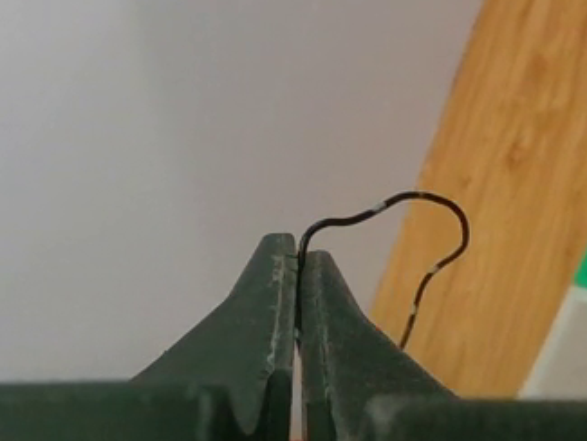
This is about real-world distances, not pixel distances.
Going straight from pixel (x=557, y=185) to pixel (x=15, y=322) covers 22.0 inches.
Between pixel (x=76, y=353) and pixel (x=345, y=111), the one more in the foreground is pixel (x=76, y=353).
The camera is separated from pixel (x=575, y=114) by 33.1 inches.
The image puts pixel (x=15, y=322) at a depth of 29.1 inches.
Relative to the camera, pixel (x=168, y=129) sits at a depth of 32.2 inches.
